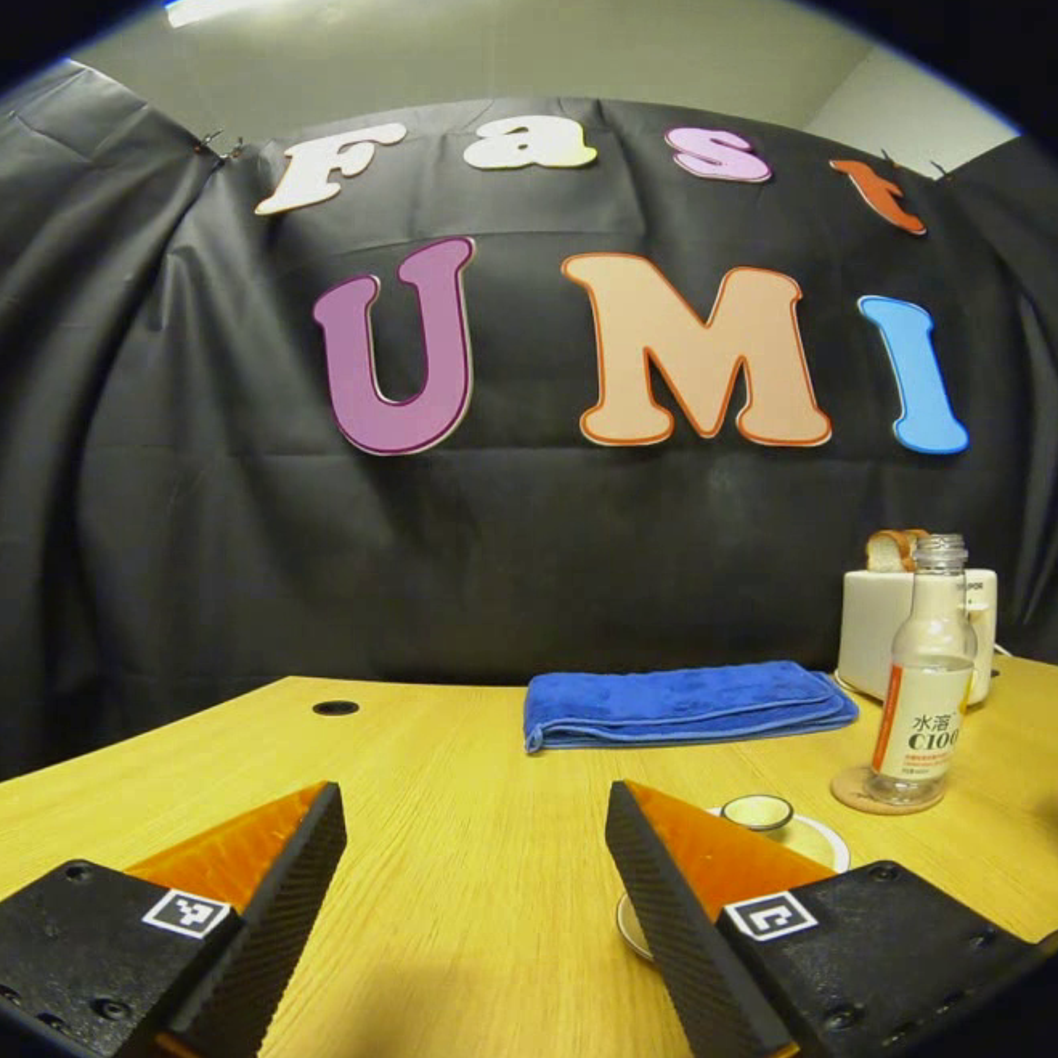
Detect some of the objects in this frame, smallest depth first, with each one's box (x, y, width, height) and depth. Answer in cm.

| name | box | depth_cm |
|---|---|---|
| white toaster | [836, 568, 161, 137] | 44.2 |
| blue towel | [523, 660, 334, 93] | 44.8 |
| orange letter | [562, 254, 270, 192] | 56.1 |
| purple letter | [313, 238, 162, 218] | 65.2 |

